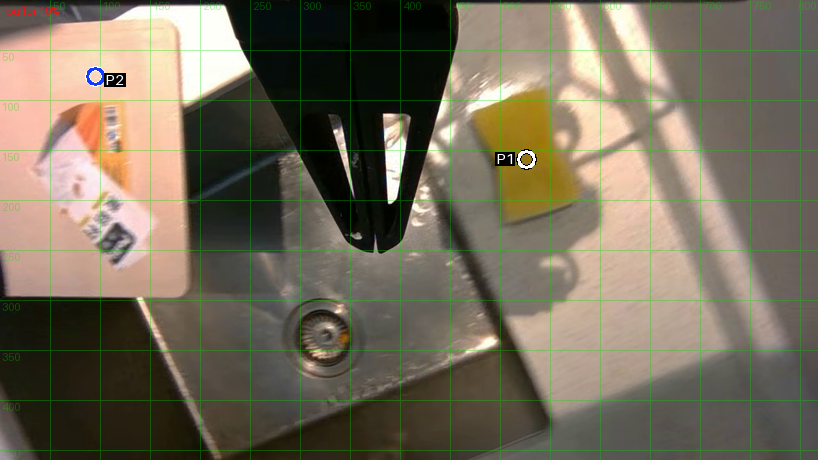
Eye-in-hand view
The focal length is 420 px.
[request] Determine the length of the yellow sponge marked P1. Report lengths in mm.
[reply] 95
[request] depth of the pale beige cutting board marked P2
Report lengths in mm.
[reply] 367
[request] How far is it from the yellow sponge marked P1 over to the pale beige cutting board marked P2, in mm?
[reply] 381
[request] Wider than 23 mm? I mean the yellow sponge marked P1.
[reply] Yep.
